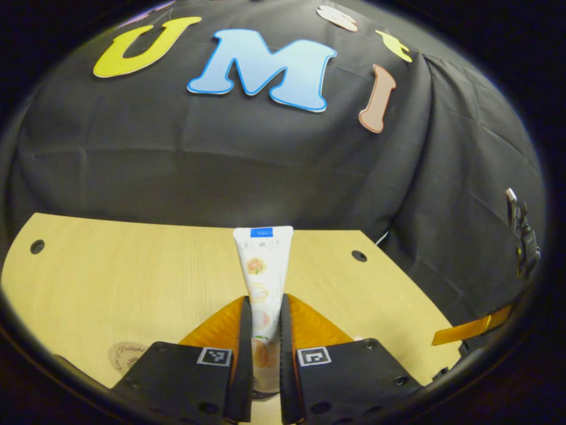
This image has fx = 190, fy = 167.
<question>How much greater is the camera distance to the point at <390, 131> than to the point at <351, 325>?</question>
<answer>0.324 metres</answer>
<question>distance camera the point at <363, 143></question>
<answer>0.628 metres</answer>
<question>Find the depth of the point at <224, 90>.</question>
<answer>0.431 metres</answer>
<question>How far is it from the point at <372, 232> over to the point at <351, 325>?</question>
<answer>0.644 metres</answer>
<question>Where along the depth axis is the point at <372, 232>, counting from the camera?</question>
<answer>0.854 metres</answer>
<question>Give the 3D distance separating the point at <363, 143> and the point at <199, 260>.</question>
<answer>0.694 metres</answer>
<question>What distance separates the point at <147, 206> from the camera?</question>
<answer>0.483 metres</answer>
